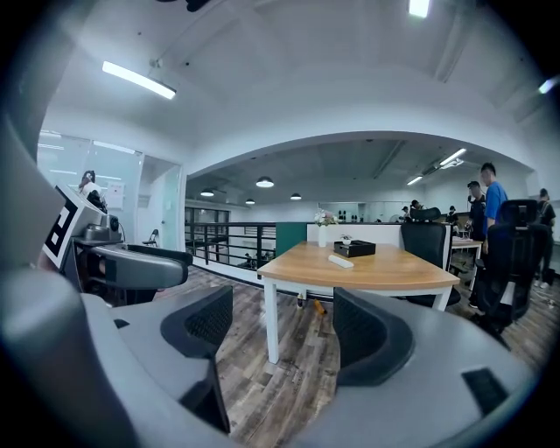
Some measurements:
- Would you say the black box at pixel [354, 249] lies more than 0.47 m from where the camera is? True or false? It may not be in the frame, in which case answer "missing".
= True
